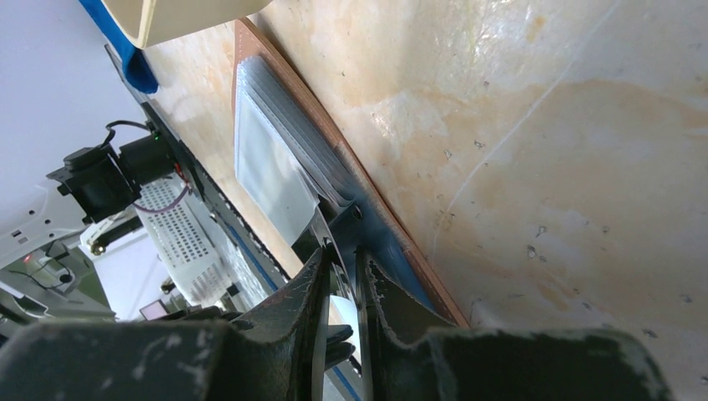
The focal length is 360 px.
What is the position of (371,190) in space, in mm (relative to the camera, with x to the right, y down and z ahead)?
(6, -4, 120)

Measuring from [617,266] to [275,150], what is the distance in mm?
111

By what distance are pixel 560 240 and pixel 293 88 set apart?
93 millimetres

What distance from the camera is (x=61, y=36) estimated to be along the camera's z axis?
0.624 metres

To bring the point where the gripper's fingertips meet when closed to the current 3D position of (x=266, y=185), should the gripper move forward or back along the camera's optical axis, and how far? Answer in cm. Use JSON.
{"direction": "forward", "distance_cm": 1.9}

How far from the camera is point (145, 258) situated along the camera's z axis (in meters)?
3.932

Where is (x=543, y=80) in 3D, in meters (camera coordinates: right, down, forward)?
(0.032, -0.020, 0.060)

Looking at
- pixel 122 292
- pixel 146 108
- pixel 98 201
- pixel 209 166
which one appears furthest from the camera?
pixel 122 292

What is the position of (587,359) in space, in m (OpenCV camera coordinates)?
(0.021, 0.014, 0.032)

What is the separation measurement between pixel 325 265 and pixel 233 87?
0.365ft

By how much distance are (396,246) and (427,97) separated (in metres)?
0.055

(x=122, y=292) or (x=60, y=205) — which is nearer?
(x=60, y=205)

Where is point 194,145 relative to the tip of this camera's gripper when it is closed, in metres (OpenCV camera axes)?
(-0.173, -0.084, 0.251)

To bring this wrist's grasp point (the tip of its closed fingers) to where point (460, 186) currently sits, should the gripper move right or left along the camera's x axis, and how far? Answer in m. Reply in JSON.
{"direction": "right", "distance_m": 0.030}

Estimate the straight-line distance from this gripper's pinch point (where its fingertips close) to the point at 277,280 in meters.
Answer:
0.256

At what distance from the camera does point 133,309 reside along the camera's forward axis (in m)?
3.789

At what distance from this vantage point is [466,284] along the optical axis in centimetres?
10.7

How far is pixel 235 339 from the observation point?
36 mm

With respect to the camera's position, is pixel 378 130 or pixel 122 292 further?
pixel 122 292

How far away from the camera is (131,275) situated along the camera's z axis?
3.901 meters

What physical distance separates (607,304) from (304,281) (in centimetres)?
7.2

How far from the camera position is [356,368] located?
294 mm

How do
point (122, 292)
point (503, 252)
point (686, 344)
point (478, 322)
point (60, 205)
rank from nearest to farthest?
point (686, 344), point (503, 252), point (478, 322), point (60, 205), point (122, 292)

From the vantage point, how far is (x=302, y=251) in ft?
0.560

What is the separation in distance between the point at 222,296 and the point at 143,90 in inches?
27.48

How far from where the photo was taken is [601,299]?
0.235 feet

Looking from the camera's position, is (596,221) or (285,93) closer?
(596,221)
